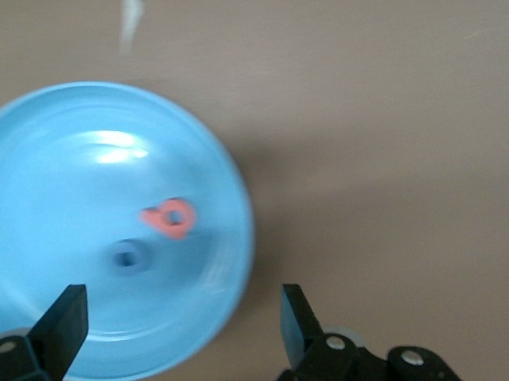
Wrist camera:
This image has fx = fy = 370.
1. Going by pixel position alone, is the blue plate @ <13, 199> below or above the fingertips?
above
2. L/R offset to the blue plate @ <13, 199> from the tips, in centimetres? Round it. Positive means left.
12
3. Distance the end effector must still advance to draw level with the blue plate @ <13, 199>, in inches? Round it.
3
